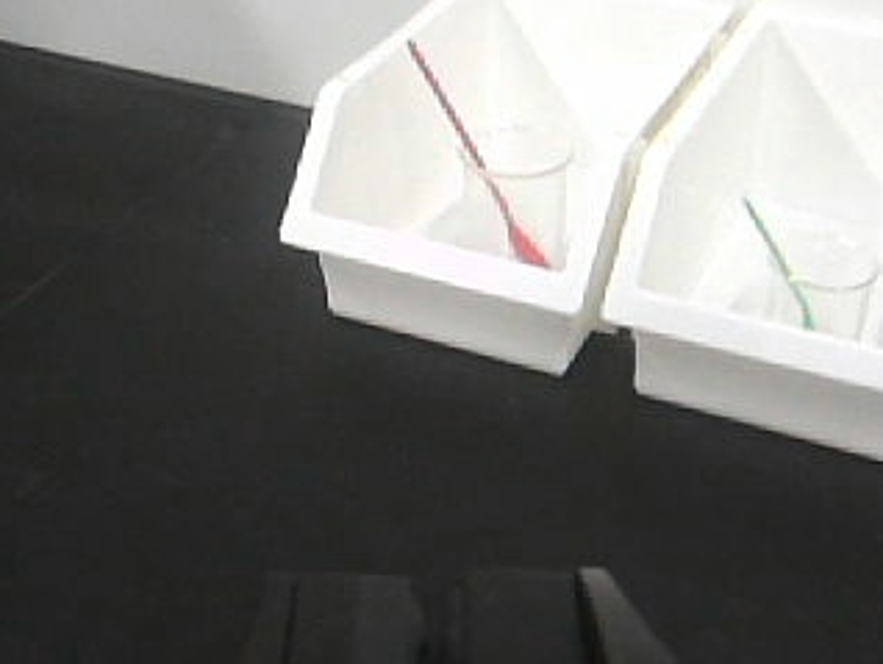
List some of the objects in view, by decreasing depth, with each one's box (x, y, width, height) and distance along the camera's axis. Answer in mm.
- clear glass beaker: [455, 122, 120, 147]; 688 mm
- clear glass beaker: [764, 231, 116, 108]; 603 mm

